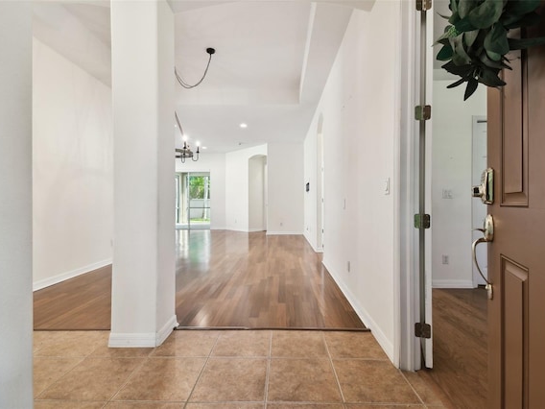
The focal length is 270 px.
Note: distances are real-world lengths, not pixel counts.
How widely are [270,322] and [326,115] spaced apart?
3.10m

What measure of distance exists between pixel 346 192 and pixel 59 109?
3735 millimetres

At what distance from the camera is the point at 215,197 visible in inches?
390

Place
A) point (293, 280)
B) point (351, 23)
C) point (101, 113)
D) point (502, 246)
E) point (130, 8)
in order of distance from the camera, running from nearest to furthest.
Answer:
1. point (502, 246)
2. point (130, 8)
3. point (351, 23)
4. point (293, 280)
5. point (101, 113)

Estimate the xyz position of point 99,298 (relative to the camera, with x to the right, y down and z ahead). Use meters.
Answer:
(-1.81, 0.98, 2.89)

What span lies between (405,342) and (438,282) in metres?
1.96

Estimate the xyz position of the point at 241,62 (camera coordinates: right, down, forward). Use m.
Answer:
(-0.47, -2.15, 4.12)

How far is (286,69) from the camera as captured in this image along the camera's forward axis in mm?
4316

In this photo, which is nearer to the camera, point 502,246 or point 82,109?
point 502,246

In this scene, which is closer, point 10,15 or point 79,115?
point 10,15

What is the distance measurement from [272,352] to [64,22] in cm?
384

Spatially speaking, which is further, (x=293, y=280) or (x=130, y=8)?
(x=293, y=280)

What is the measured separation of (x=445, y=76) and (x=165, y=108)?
302 cm

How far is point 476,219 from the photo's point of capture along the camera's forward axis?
3.17m

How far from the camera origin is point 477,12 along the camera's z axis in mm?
541

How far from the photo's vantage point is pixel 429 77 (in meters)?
1.59

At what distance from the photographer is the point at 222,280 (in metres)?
3.49

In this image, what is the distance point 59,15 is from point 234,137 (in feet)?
16.0

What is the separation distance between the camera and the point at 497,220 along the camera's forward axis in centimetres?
74

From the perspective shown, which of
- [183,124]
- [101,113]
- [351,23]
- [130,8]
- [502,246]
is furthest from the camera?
[183,124]

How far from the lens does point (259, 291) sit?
3.04 metres

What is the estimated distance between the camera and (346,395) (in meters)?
1.40

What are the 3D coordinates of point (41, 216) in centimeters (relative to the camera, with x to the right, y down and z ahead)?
(-277, 14, 333)
